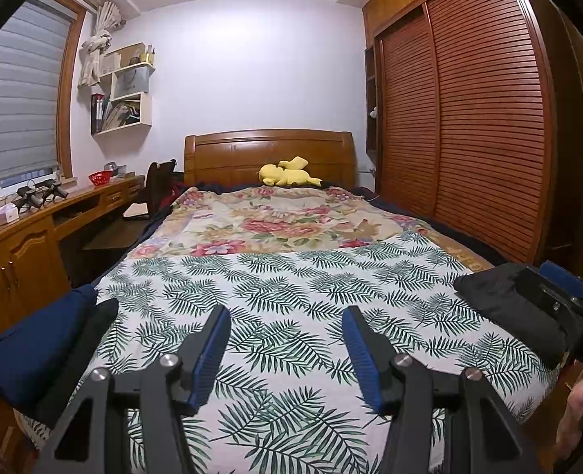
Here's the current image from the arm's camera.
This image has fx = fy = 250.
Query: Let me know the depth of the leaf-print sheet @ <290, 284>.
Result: The depth is 69.7 cm.
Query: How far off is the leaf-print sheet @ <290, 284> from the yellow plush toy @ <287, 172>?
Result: 140.9 cm or so.
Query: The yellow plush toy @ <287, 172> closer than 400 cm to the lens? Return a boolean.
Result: True
